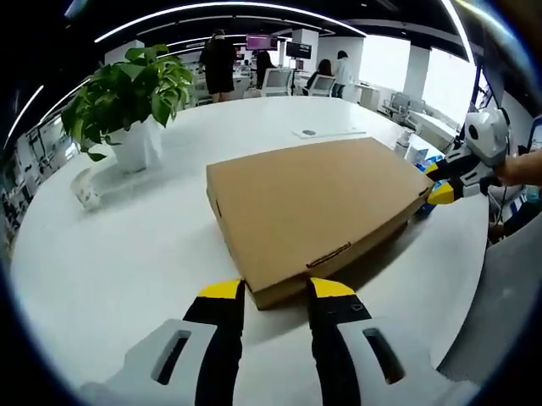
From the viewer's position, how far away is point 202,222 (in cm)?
25.3

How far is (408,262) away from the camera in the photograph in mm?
207

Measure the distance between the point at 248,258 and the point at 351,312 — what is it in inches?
2.89

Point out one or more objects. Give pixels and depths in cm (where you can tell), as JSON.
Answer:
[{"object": "closed brown shoe box", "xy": [313, 211], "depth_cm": 14.6}, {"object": "potted plant", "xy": [131, 97]}, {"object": "small cup", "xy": [88, 182]}]

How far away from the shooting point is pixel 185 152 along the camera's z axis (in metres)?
0.412

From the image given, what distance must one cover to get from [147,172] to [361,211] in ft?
1.456

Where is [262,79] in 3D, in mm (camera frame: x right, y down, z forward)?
(-206, -1767, 2136)

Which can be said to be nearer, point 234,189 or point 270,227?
point 270,227

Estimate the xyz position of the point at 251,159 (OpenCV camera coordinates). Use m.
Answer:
(-0.030, -0.048, 0.199)

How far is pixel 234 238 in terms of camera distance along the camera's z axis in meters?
0.126

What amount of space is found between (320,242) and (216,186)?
109 mm

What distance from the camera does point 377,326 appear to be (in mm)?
51

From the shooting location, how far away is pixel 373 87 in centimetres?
401.5

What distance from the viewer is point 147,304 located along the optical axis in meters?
0.150

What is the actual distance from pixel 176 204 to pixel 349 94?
4.770m

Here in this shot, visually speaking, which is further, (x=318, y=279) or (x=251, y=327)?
(x=251, y=327)

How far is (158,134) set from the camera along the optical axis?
1.249 feet

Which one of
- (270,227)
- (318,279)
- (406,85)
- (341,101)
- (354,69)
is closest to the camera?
(318,279)
